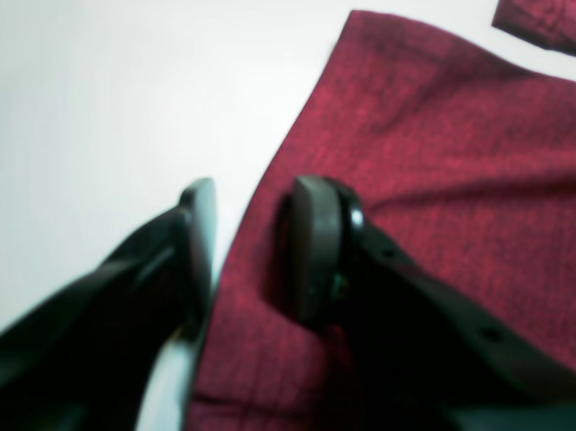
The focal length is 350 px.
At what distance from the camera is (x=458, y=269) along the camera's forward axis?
12.8 centimetres

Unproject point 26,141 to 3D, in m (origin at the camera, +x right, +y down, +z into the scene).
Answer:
(-0.108, -0.031, 0.134)

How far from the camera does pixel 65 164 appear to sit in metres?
0.131

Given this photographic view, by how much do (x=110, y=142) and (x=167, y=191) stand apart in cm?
3.4

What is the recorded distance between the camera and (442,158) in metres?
0.140

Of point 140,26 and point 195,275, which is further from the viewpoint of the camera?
point 140,26

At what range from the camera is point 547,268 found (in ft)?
0.417

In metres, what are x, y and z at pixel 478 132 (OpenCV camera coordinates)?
(0.075, -0.033, 0.143)

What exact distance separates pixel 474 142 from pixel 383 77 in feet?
0.145

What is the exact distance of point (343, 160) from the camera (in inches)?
5.40

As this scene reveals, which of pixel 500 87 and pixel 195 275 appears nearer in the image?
pixel 195 275

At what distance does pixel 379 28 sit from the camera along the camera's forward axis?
0.151 meters

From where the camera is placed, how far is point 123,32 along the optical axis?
0.154 meters

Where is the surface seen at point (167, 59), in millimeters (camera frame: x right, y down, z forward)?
(-53, -69, 149)

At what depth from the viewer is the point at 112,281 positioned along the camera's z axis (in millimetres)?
67

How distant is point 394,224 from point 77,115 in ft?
0.447

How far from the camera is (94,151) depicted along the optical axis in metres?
0.133

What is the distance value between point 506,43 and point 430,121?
5.0 cm

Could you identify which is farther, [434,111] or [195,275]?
[434,111]

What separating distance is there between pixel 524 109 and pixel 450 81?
0.098 ft

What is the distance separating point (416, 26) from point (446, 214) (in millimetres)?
80
